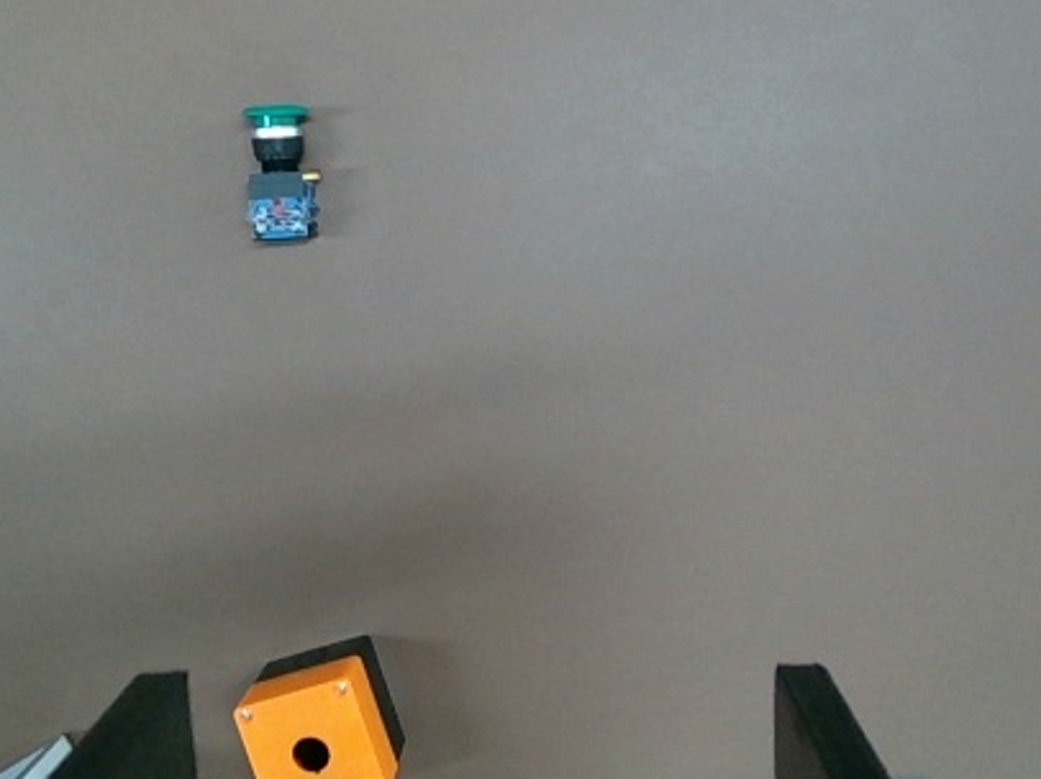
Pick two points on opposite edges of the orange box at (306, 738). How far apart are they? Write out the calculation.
Physical size ≈ 8.7 cm
Endpoints: (250, 757), (393, 710)
Apparent size = √((393 − 250)² + (757 − 710)²) = 151 px
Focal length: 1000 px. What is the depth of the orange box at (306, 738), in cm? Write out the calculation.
Depth = focal length × physical size ÷ apparent size = 1000 × 8.7 ÷ 151 = 57.6 cm
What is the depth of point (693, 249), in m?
0.600
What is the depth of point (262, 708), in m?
0.571
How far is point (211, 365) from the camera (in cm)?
61.5
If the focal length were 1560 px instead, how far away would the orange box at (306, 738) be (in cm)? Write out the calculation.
Depth = focal length × physical size ÷ apparent size = 1560 × 8.7 ÷ 151 = 89.9 cm
